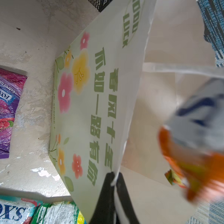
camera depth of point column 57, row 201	0.305 meters
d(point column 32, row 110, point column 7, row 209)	0.172 meters
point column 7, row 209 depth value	0.231 meters
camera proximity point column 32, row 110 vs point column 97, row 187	Point column 97, row 187
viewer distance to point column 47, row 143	0.288 meters
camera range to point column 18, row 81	0.240 meters
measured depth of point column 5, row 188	0.249 meters
